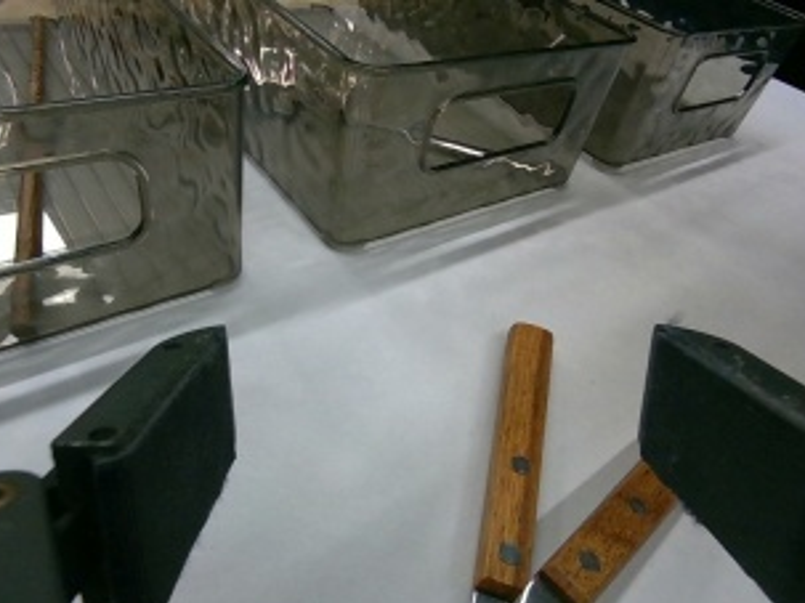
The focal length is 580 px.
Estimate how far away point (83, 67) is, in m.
0.307
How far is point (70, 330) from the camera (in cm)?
18.3
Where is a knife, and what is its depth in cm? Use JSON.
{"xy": [503, 551], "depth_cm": 14.8}
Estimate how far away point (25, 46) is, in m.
0.315
